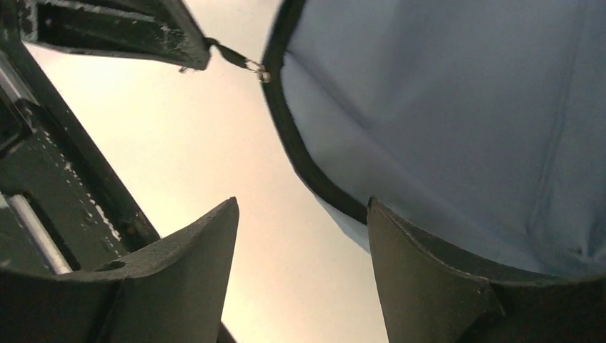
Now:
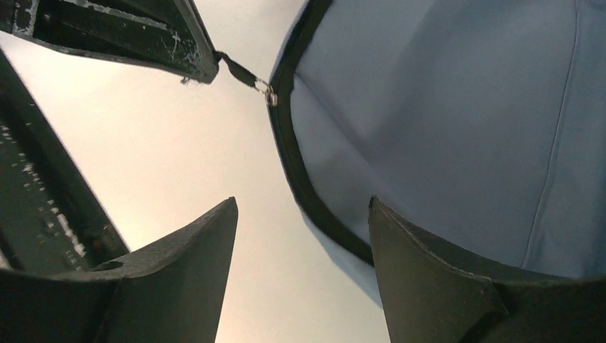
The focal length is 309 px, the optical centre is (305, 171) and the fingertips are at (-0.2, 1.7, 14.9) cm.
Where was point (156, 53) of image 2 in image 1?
[149, 45]
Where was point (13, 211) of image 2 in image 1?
[59, 204]
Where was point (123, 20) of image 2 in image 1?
[114, 17]
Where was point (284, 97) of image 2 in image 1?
[275, 74]
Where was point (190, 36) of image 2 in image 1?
[177, 26]
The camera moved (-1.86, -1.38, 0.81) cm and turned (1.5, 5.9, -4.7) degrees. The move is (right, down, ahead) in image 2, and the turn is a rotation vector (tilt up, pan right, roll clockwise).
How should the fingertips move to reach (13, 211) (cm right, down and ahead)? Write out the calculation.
In image 1: (59, 204)
Lens distortion: small
Without the rotation = (59, 204) rotated by (-1.5, -5.9, 4.7) degrees = (-1, 192)
Parallax in y = 192 − 211 = -19 px
Pixels from centre = 192 − 171 = 21 px
Depth = (focal length × move down − pixels from centre × move ahead) ÷ parallax = (309 × (-1.38) − 21 × 0.81) ÷ (-19) = (-426.42 − 17.01) ÷ (-19) = -443.43 ÷ (-19) = 23.3 cm
Right of the camera ≈ -22.3 cm
Down from the camera ≈ 3.1 cm
From the fingertips = (right, down, depth) − fingertips = (-22.3, 3.1, 23.3) − (-0.2, 1.7, 14.9) = (-22.1, 1.4, 8.4) cm
Between the fingers? no
